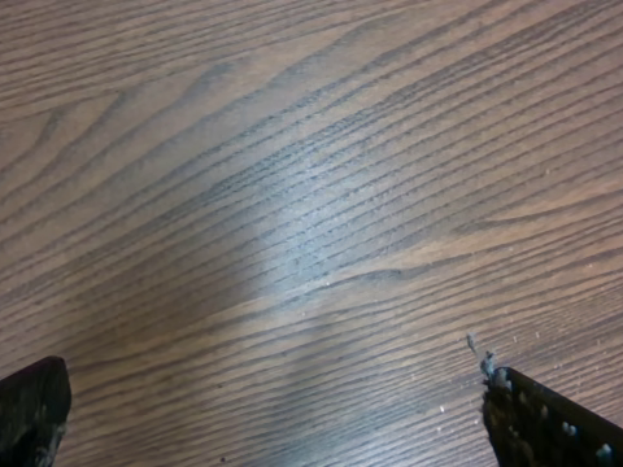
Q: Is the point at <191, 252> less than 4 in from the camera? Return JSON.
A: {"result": false}
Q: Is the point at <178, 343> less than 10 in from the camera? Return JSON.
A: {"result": true}
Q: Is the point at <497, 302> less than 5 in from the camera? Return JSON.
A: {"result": false}
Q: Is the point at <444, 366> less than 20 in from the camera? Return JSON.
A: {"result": true}
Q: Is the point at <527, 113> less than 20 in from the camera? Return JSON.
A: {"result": true}
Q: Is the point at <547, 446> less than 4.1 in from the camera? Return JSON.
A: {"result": true}
